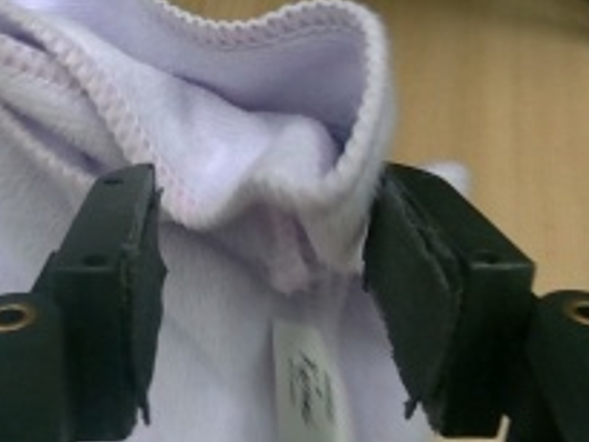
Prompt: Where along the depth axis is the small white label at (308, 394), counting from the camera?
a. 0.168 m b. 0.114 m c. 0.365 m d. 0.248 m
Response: a.

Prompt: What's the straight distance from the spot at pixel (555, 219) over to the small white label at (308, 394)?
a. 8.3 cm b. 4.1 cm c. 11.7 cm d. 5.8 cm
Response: c.

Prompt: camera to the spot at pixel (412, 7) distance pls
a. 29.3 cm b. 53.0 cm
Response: a.

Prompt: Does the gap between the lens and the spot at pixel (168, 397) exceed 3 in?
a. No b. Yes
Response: b.

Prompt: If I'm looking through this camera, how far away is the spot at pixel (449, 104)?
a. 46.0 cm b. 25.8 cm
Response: b.

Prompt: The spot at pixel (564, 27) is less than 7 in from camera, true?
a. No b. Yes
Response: a.

